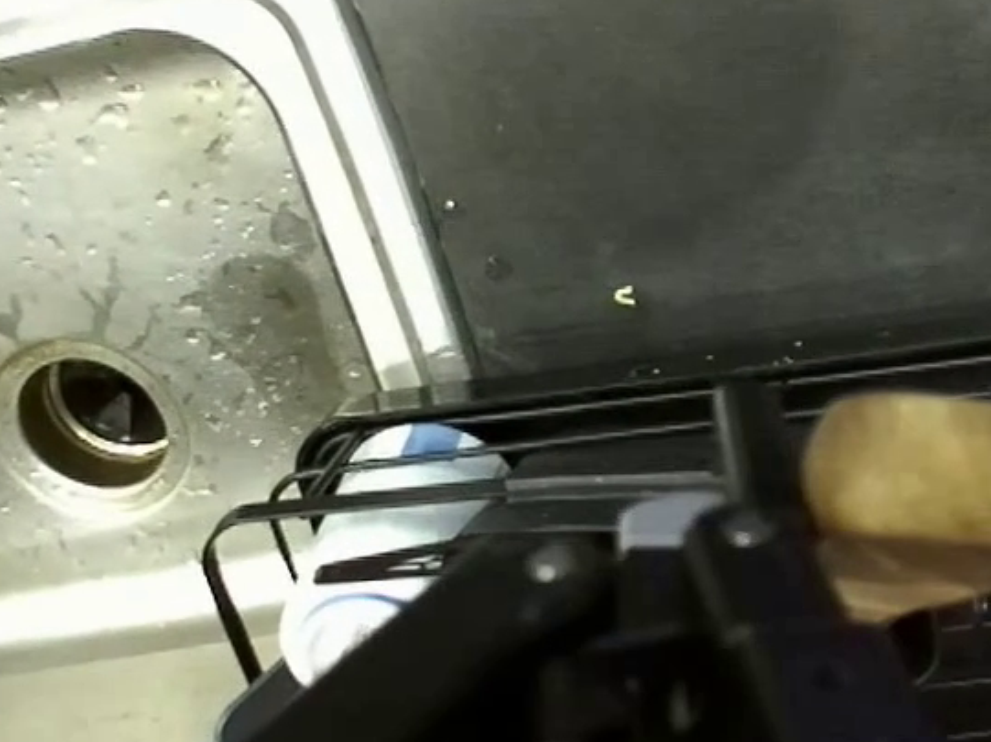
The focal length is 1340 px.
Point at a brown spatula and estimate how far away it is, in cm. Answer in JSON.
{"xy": [942, 471], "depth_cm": 13.7}
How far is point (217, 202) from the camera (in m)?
0.68
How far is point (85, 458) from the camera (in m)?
0.80
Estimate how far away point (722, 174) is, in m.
0.52
